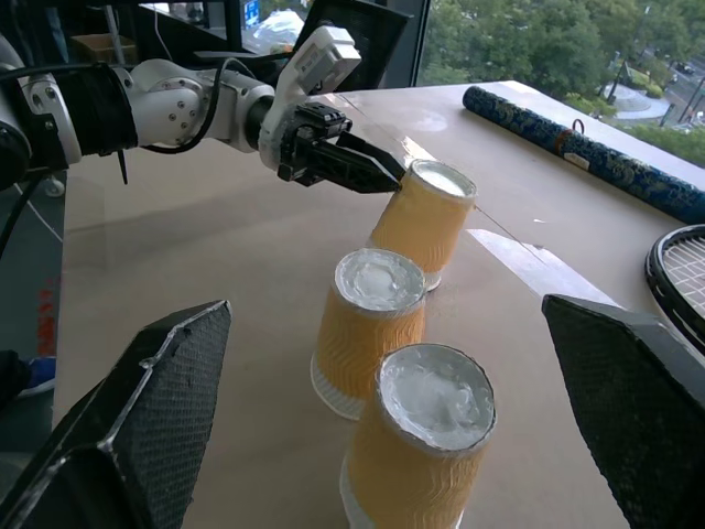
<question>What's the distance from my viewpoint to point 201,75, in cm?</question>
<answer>35cm</answer>
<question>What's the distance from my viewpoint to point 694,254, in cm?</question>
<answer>42cm</answer>
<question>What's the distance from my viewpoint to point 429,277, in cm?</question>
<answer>34cm</answer>
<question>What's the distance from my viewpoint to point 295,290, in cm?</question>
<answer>35cm</answer>
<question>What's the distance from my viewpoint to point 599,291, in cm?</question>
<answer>38cm</answer>
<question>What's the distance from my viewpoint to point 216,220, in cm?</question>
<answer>41cm</answer>
